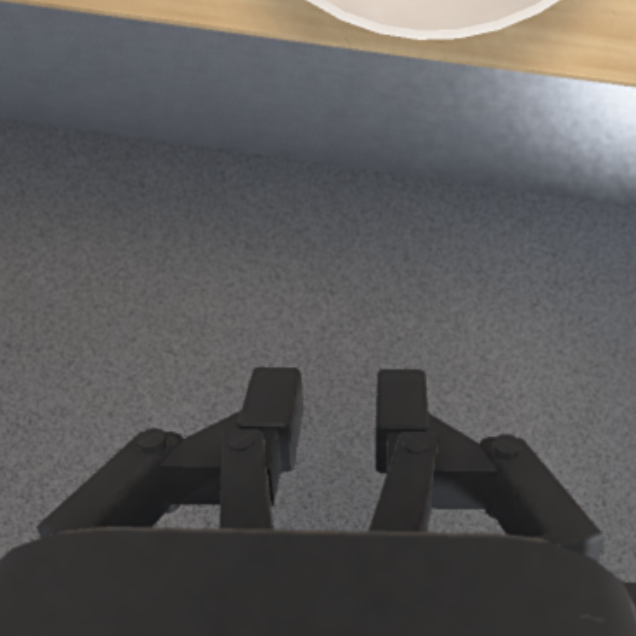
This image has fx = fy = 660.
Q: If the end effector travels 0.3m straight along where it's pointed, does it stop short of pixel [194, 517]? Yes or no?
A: no
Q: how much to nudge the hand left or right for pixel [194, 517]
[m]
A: 0.131m to the left
